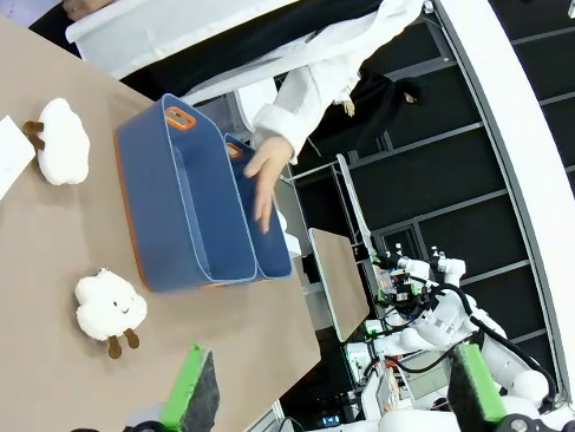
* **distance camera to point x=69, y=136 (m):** 0.43
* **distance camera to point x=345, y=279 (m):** 2.38
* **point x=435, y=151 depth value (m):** 3.72
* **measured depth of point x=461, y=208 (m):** 3.59
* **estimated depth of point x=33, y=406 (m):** 0.31
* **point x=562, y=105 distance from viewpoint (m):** 3.17
